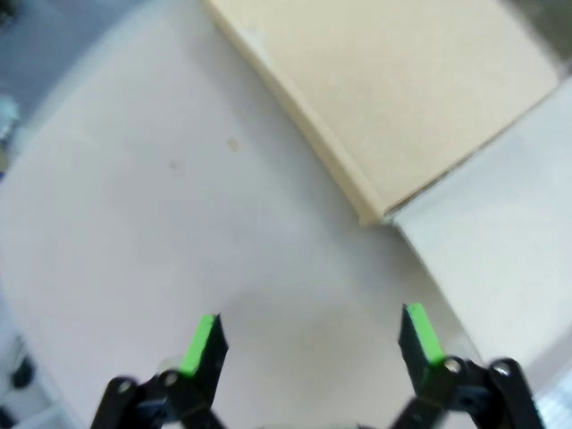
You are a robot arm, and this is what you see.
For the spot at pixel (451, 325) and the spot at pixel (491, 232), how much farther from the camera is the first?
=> 94 millimeters.
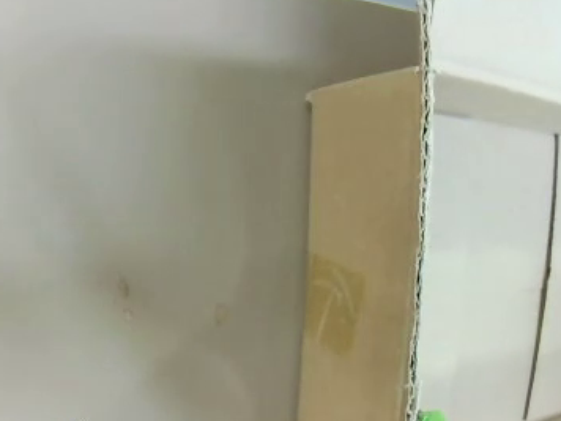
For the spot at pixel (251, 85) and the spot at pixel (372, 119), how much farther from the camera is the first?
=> 41 millimeters.
